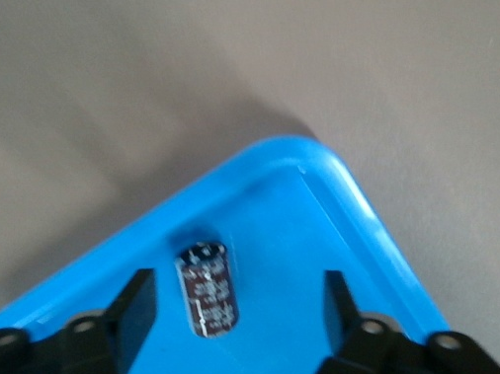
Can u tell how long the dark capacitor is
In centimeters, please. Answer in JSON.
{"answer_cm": 5.4}

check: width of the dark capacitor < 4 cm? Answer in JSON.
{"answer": true}

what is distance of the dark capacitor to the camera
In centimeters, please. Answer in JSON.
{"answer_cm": 20.7}

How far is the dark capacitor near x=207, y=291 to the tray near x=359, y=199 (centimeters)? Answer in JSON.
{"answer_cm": 9.5}

